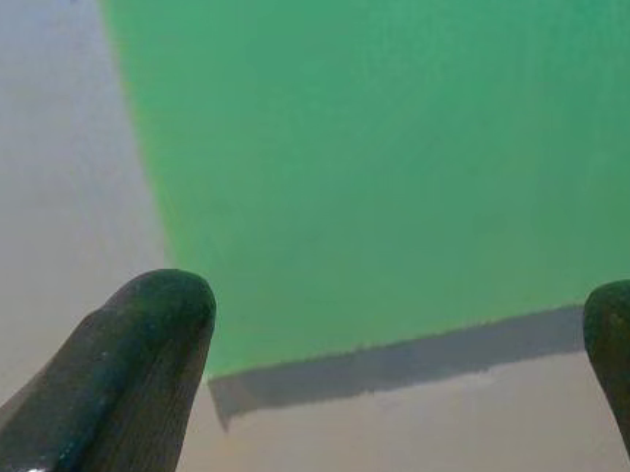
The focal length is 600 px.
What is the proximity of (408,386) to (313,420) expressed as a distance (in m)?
0.07

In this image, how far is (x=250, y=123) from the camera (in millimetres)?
264

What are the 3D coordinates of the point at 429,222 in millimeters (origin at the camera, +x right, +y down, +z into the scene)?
(60, -7, 311)

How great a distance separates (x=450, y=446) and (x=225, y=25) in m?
0.35

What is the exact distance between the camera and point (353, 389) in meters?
0.38

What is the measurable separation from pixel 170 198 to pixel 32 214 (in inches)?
2.35

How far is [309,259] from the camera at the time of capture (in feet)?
1.00

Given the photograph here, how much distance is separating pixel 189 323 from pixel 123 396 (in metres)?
0.02

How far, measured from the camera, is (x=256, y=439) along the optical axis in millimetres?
382

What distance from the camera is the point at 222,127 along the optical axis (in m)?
0.26

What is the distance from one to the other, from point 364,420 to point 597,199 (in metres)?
0.21

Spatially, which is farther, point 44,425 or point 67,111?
point 67,111

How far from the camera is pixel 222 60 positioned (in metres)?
0.25

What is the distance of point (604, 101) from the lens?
0.969 ft

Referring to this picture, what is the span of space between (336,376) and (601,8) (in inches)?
9.85

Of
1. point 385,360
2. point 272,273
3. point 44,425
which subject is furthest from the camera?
point 385,360

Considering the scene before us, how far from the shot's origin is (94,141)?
0.26 m

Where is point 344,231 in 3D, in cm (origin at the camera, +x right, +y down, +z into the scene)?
(1.5, -0.2, 30.1)

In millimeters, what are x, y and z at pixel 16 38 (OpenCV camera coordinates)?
(-112, -75, 233)

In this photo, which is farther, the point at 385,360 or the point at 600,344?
the point at 385,360

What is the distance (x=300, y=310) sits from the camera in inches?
12.62

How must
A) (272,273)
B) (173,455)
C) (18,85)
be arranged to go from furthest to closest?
(272,273) > (18,85) > (173,455)

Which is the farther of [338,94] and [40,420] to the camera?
[338,94]
